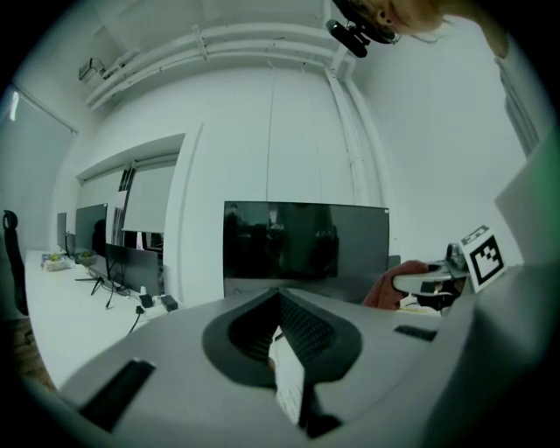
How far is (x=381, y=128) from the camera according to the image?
83.9 cm

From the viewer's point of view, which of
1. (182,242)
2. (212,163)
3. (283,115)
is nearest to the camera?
(182,242)

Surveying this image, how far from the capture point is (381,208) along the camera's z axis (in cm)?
43.8

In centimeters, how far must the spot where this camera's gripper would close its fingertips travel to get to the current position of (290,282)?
32.6

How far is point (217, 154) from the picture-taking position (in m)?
0.693

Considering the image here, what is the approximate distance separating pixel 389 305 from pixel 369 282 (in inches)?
11.71

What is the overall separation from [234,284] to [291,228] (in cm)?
26.3

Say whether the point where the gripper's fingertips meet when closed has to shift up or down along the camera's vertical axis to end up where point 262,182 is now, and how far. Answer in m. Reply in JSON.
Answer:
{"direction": "up", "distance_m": 0.279}

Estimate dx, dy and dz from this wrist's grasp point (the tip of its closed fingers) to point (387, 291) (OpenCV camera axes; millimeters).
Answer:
(185, 68, 72)

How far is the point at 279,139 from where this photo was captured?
73.2 cm

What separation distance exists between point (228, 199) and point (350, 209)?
572mm

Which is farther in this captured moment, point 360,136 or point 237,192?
point 360,136

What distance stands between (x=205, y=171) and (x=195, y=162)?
0.336ft

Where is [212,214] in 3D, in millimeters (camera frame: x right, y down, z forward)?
(-351, -49, 648)

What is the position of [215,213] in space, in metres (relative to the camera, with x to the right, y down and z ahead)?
(-0.332, -0.058, 0.651)

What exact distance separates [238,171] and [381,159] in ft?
2.930

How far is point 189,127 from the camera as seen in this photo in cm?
67.9

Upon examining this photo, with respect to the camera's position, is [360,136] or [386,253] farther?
[360,136]

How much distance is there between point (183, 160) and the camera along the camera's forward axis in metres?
0.647

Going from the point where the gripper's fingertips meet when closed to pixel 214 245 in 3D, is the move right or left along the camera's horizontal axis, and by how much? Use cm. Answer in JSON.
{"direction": "left", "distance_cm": 33.6}

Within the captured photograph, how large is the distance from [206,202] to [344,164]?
84.5 cm

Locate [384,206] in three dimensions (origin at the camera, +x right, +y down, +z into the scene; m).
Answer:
(0.632, -0.104, 0.667)

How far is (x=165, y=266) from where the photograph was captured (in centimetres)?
56.3

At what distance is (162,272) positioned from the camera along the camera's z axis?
54.9cm

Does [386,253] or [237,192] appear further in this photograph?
[237,192]

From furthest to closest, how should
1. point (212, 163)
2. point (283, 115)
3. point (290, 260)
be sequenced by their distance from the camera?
point (283, 115) > point (212, 163) > point (290, 260)

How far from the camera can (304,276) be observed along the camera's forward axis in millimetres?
409
